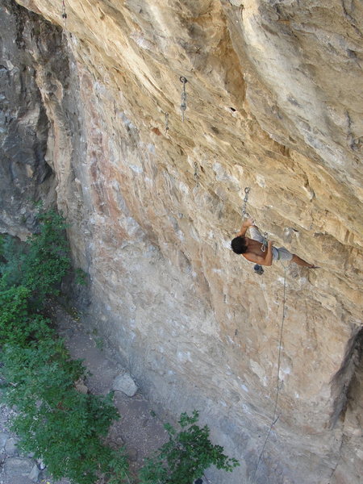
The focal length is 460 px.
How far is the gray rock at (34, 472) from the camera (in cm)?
594.9
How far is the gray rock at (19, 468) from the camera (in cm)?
607.0
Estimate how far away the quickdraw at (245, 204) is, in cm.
362.5
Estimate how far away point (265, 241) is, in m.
3.777
